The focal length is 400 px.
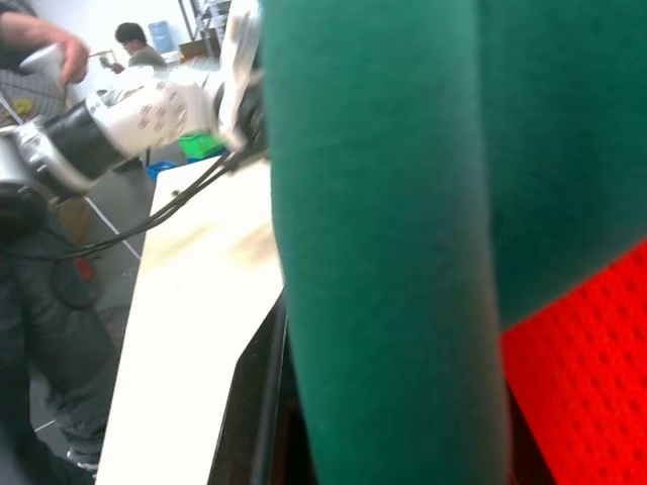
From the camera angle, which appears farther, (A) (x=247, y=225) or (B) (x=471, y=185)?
(A) (x=247, y=225)

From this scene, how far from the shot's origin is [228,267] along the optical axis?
40.4 cm

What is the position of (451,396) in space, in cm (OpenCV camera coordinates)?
(1.8, 2.1, 5.4)

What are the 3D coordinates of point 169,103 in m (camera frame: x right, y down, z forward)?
(-0.122, -0.114, 0.325)

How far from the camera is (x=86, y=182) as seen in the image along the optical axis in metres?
0.340

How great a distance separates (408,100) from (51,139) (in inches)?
13.93

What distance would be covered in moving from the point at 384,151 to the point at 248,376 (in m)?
0.041

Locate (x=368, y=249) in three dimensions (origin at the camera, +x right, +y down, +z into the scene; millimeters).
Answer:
(7, 1, 53)

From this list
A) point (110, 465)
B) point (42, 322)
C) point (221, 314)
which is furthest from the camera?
point (42, 322)

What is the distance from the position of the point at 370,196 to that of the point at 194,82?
322 millimetres

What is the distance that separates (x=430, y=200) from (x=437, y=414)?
0.095 ft

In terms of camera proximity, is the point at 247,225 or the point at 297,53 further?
the point at 247,225

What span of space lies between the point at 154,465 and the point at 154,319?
138mm

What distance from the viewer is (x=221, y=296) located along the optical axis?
0.368 meters

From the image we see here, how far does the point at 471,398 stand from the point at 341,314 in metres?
0.022

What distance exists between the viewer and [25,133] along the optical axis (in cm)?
31.9

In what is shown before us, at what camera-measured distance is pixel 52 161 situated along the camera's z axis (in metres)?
0.319

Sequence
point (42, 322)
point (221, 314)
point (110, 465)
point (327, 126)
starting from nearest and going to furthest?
1. point (327, 126)
2. point (110, 465)
3. point (221, 314)
4. point (42, 322)

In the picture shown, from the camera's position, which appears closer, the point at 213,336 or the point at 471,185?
the point at 471,185

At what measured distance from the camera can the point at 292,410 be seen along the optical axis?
61mm

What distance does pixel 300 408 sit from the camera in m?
0.061

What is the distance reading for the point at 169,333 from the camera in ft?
1.115

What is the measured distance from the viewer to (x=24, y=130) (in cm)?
32.1
